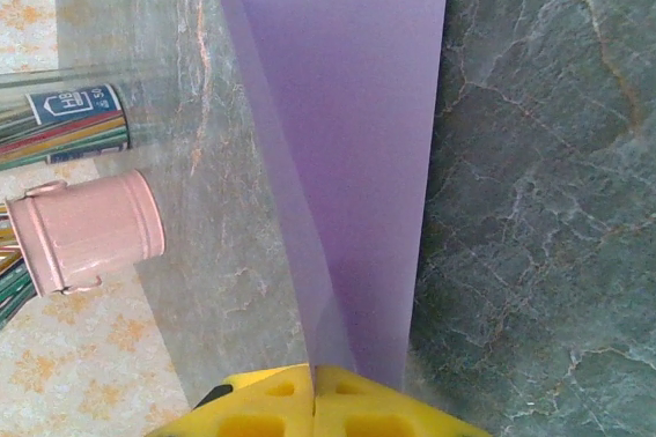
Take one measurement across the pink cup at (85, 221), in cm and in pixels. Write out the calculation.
Actual size ≈ 8.3 cm
Edge pixels: (73, 186), (104, 272)
Size in the image = sqrt((104 - 73)^2 + (272 - 186)^2) = 91 px
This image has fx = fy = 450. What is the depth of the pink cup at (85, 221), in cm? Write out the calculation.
Depth = focal length * actual size / size in the image = 450 * 8.3 / 91 = 41.0 cm
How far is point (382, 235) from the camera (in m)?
0.159
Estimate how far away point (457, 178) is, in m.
0.135
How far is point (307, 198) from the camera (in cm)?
17.7
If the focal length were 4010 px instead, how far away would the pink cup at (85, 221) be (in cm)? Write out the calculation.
Depth = focal length * actual size / size in the image = 4010 * 8.3 / 91 = 365.7 cm
